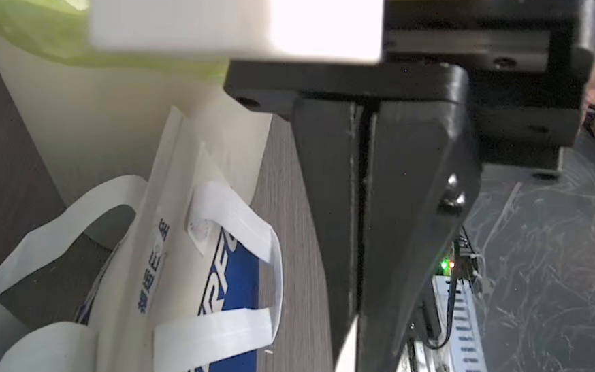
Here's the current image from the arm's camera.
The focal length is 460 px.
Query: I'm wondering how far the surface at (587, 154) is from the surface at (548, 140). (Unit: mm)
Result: about 717mm
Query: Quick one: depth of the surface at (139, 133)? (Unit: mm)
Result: about 353mm
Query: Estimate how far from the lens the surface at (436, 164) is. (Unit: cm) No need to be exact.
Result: about 11cm
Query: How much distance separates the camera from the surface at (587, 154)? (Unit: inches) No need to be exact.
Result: about 28in
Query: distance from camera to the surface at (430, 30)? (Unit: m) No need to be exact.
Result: about 0.11m
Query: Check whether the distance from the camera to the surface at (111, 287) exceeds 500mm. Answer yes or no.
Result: no
